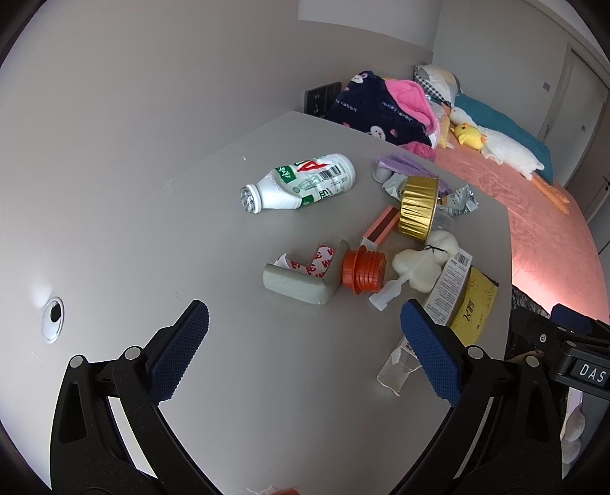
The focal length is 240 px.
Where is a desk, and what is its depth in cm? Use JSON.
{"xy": [153, 236], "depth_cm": 23.7}
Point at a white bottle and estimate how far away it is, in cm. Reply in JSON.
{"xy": [301, 183], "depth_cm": 25.9}
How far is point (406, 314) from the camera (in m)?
0.100
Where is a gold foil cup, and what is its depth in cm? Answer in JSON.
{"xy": [418, 209], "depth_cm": 20.9}
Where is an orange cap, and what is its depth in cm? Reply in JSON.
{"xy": [362, 272], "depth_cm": 18.4}
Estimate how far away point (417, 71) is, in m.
1.206
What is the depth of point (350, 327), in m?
0.192
